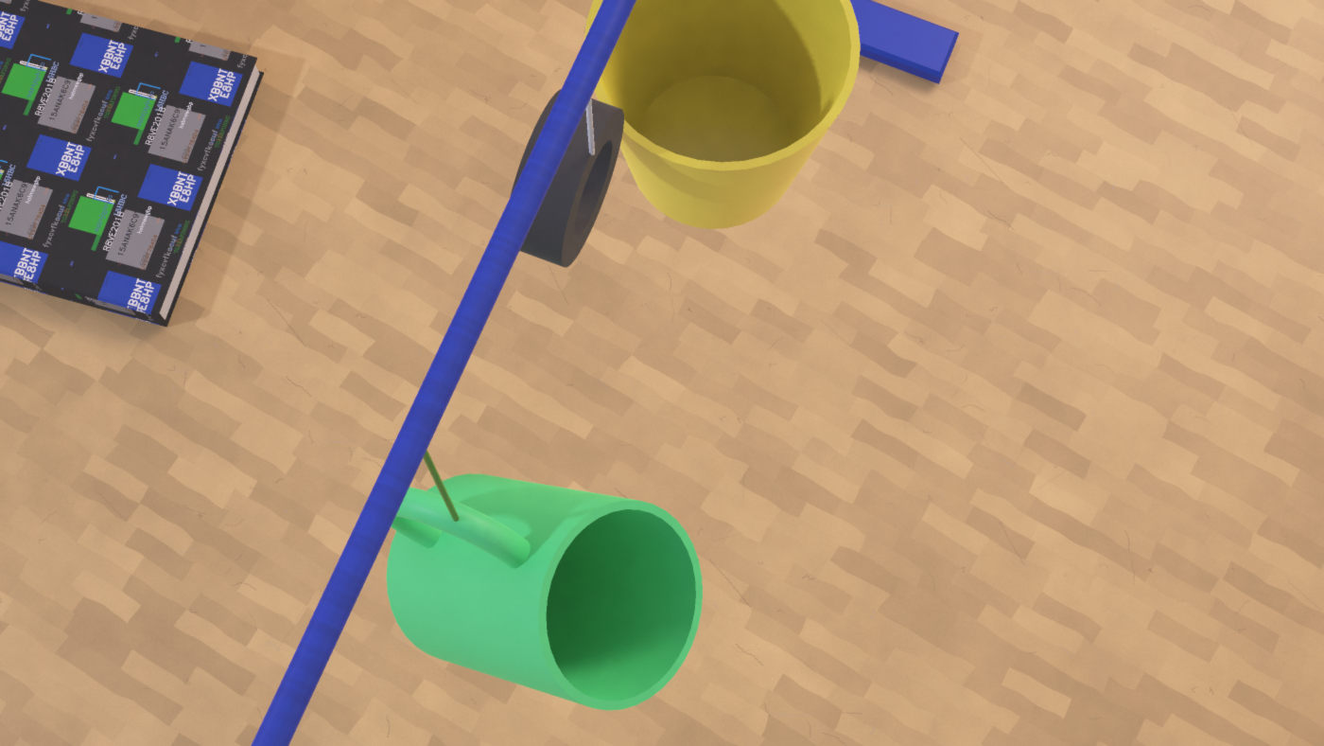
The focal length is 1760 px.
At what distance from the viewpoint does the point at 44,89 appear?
0.95 metres

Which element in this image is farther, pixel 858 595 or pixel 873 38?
pixel 873 38

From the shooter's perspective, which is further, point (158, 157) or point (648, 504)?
point (158, 157)

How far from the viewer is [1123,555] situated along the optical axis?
0.90 meters

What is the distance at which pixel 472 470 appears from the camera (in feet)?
3.00

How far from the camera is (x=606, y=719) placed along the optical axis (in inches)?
34.52

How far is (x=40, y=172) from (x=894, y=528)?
491mm

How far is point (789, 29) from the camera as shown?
62.3 cm

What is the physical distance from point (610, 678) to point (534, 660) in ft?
0.15

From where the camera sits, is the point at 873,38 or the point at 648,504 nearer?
the point at 648,504

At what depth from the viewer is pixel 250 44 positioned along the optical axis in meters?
0.98

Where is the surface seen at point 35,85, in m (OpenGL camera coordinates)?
(-0.341, 0.156, -0.956)

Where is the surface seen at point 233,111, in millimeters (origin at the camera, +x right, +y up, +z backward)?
(-232, 142, -952)

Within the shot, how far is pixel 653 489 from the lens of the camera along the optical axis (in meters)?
0.91

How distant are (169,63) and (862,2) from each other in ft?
1.26

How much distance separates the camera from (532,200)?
1.512 feet

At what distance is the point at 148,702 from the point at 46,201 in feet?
0.89
